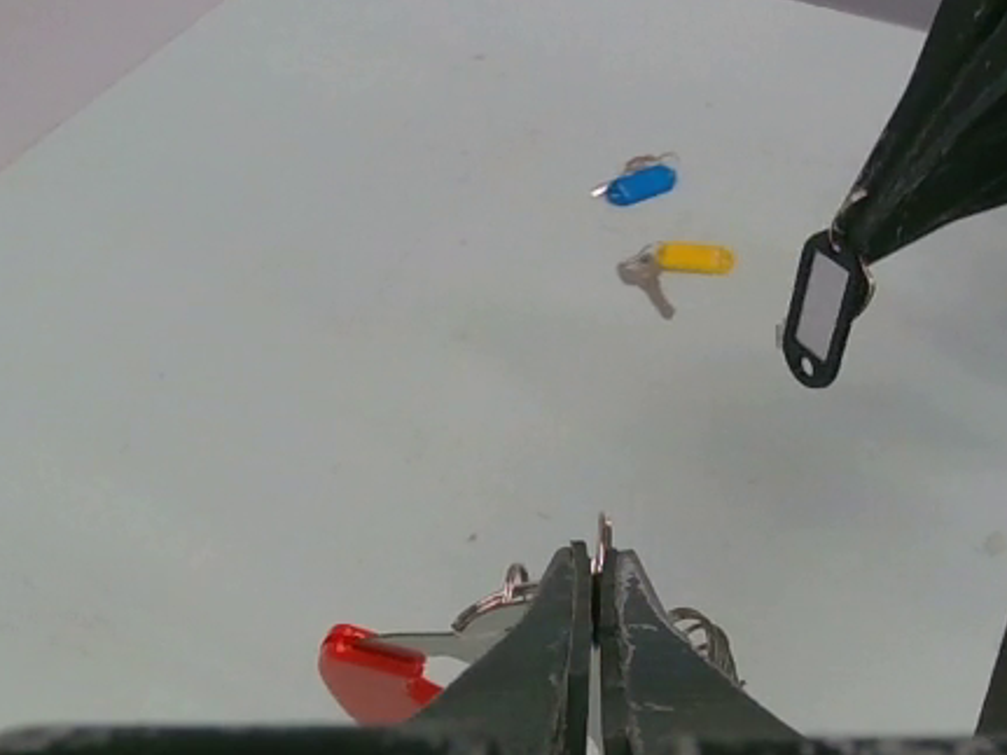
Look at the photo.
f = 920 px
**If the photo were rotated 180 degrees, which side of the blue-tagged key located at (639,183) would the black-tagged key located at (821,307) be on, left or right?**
left

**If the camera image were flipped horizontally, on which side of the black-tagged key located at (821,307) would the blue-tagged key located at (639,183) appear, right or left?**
right

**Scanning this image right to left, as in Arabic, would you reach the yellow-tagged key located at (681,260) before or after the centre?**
before

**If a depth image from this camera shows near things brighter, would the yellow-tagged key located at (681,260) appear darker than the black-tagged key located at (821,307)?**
yes

